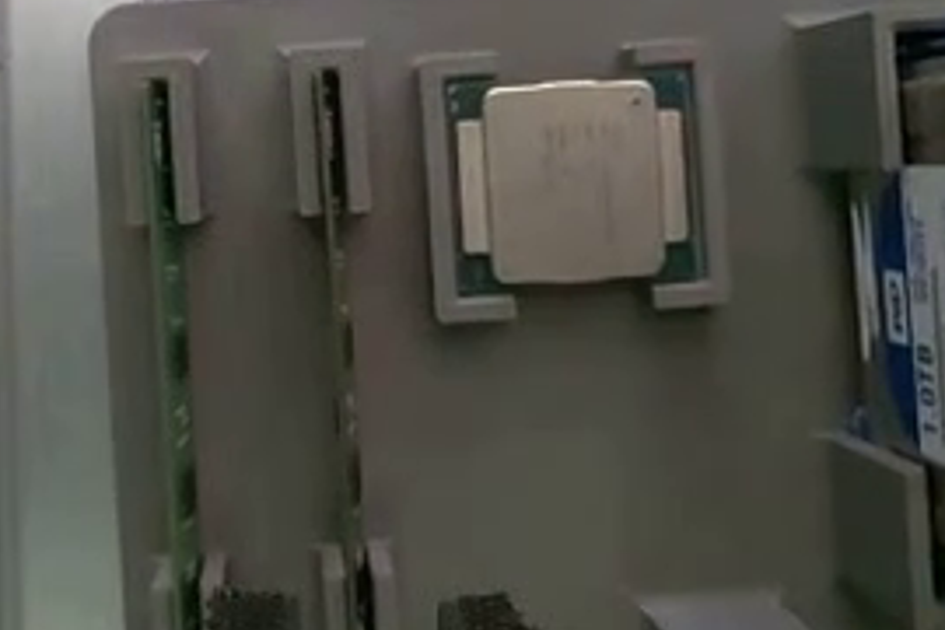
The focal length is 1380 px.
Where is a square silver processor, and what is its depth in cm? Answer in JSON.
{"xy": [572, 148], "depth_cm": 29.8}
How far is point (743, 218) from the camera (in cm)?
31.2
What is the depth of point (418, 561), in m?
0.307
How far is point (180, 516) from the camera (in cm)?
28.9
